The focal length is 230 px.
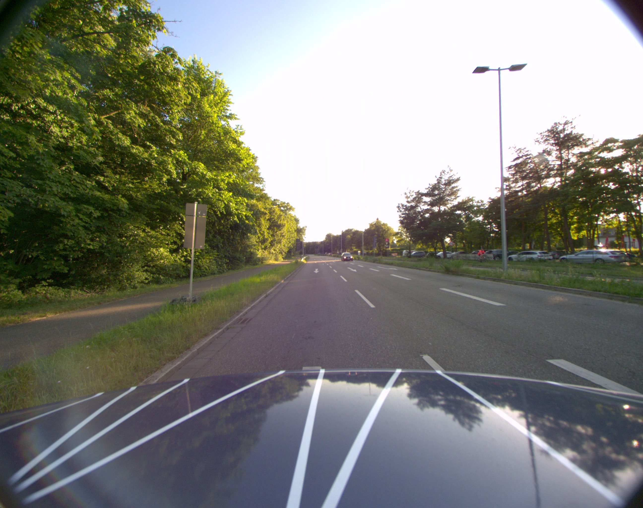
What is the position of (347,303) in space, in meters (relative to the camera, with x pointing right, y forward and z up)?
(0.83, 7.49, -1.55)

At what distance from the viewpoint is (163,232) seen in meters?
11.7

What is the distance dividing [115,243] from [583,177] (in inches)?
2027

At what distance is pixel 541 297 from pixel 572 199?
36763 millimetres

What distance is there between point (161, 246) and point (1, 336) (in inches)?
259

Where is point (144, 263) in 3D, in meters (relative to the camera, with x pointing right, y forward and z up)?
(-8.11, 10.27, -0.30)

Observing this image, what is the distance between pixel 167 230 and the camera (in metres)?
11.8

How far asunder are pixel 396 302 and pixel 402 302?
7.6 inches

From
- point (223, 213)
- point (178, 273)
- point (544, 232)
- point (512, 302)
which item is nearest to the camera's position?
point (512, 302)

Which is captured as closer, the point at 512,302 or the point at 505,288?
the point at 512,302

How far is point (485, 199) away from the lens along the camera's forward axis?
53.0 metres

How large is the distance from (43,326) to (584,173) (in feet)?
161

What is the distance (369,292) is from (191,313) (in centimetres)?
635

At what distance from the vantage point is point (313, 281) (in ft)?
45.0

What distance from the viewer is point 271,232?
103 ft

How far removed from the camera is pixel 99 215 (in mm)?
7957

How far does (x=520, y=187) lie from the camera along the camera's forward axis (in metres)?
41.4

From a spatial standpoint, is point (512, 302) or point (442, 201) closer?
point (512, 302)

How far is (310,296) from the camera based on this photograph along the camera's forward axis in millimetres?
8997

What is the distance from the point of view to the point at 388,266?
80.0ft

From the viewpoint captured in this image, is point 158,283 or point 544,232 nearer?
point 158,283

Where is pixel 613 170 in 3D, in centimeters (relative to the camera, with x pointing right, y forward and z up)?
(3507, 2725, 1040)

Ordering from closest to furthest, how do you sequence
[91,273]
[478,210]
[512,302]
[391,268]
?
[512,302], [91,273], [391,268], [478,210]
